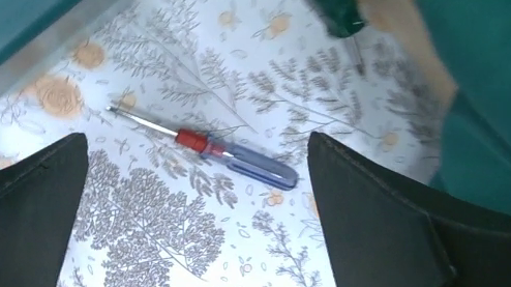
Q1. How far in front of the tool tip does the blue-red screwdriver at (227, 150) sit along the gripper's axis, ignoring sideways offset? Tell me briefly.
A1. Still 84 millimetres.

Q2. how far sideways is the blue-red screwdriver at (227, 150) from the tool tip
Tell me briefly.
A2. That's 21 millimetres to the right.

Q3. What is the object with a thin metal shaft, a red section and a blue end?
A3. A screwdriver.

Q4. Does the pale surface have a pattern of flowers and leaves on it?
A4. Yes, it does.

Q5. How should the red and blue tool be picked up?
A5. Grip it around its thick handle and keep the metal tip pointed away from people.

